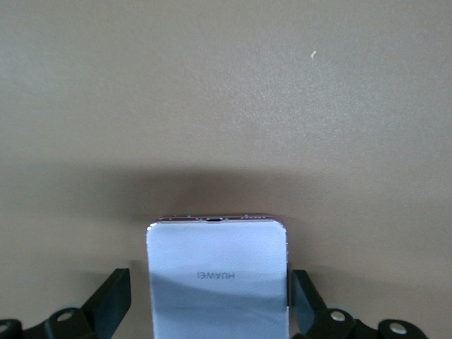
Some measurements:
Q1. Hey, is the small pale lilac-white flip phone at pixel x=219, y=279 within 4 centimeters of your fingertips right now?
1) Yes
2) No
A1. 1

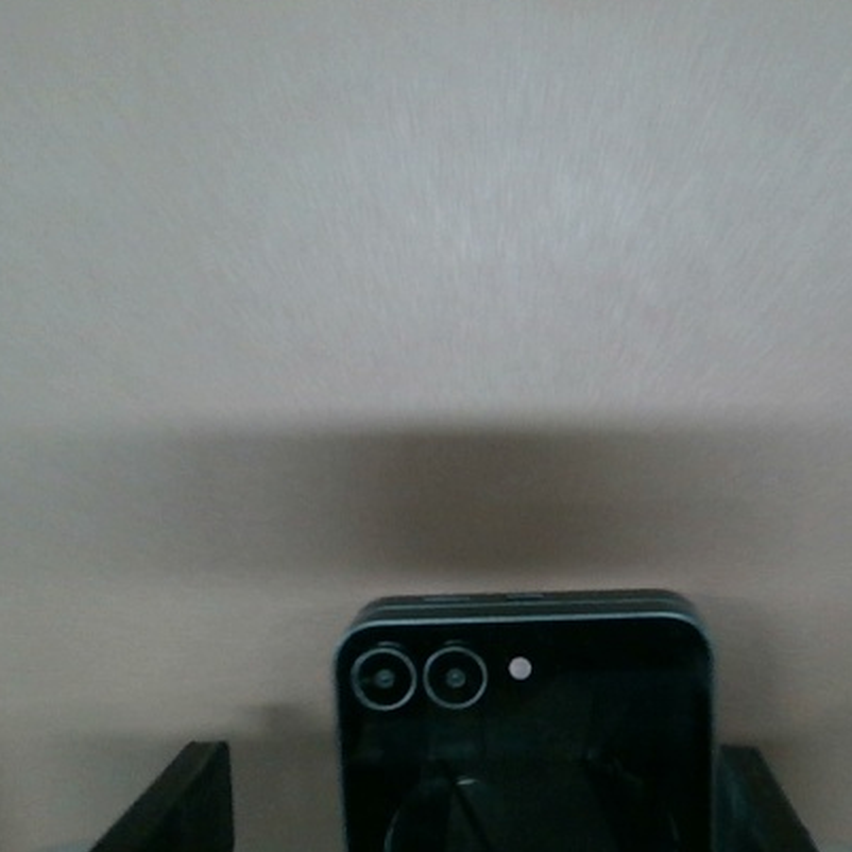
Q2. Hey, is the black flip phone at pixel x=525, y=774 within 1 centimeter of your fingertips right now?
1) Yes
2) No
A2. 2

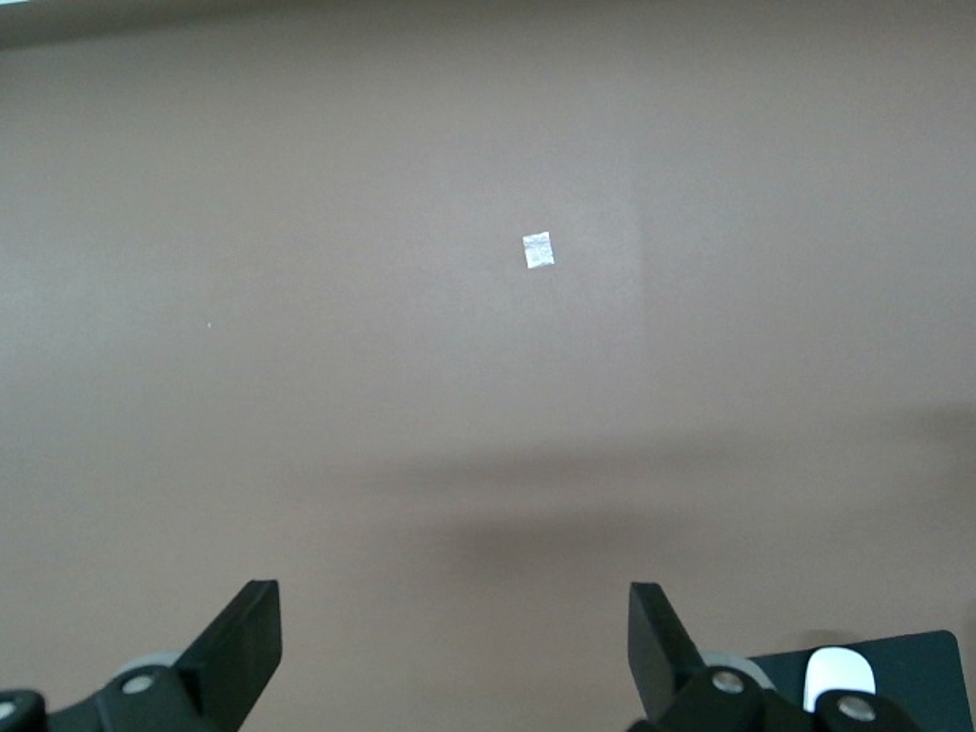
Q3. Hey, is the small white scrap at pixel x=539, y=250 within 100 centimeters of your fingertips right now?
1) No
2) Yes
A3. 2

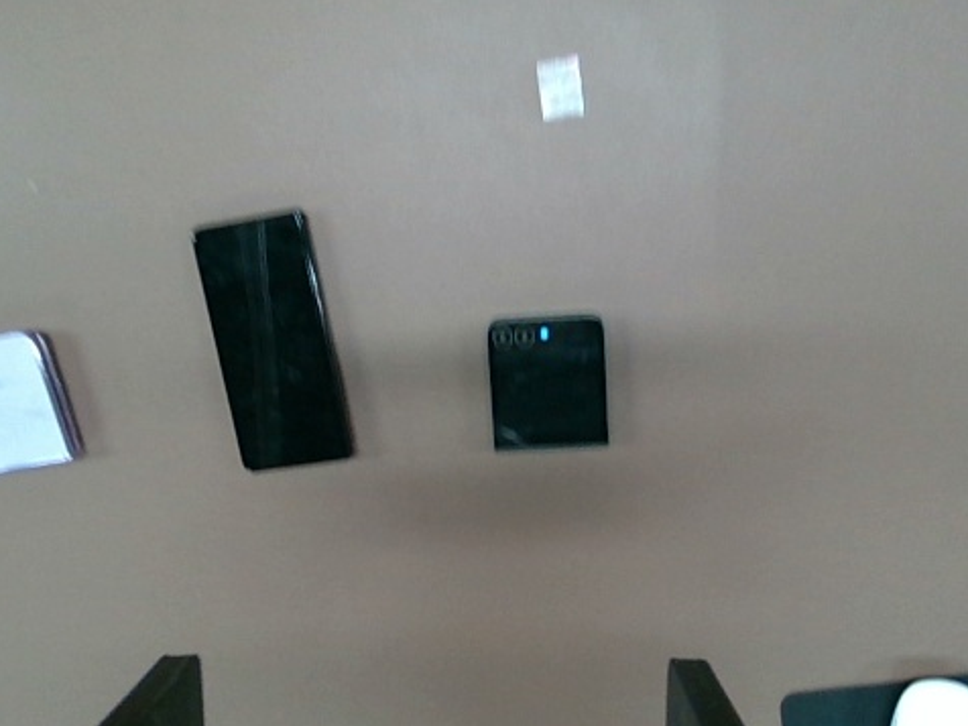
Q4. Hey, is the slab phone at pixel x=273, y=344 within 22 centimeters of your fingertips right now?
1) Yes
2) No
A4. 2

